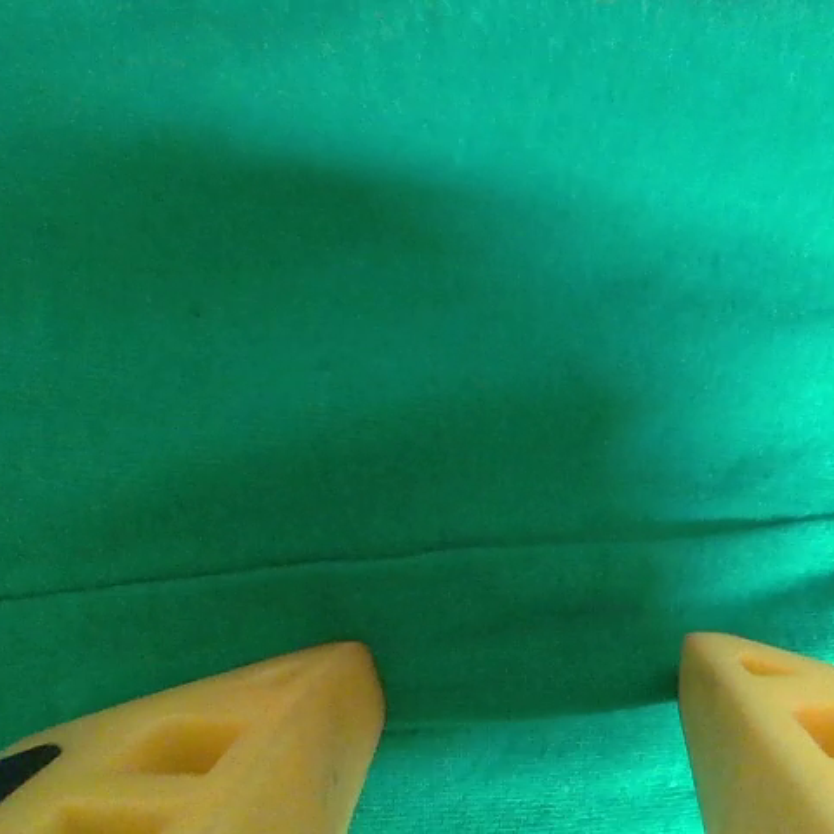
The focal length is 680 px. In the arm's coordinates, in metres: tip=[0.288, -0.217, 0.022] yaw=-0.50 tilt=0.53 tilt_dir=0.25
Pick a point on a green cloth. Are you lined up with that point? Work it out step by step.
Green cloth: at (504, 343)
Spot straight below the gripper: (514, 662)
Gap right in the picture ~ 0.000 m
Gap up in the picture ~ 0.044 m
Picture right, in the arm's axes = (cos(yaw), sin(yaw)) = (cos(-0.50), sin(-0.50)) = (0.878, -0.479)
Picture up, in the arm's axes = (-sin(yaw), cos(yaw)) = (0.479, 0.878)
Move = gap right * picture right + gap up * picture up = 0.000 * (0.878, -0.479) + 0.044 * (0.479, 0.878) = (0.021, 0.039) m
New position = tip + move = (0.288, -0.217) + (0.021, 0.039) = (0.309, -0.178) m
Length of the move = sqrt(0.021**2 + 0.039**2) = 0.044 m
Lined up (within 0.02 m)? 0.044 >= 0.02, so no
